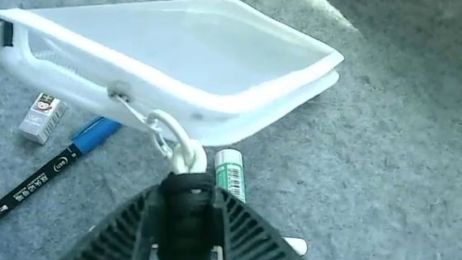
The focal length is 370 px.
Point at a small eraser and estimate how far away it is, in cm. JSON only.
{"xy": [42, 115], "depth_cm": 26.6}
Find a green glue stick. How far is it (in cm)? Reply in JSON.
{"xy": [230, 169], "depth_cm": 25.4}
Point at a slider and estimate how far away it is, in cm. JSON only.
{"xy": [117, 96], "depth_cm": 16.2}
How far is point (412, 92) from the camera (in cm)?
30.7
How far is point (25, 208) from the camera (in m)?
0.248
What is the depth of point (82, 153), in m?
0.263
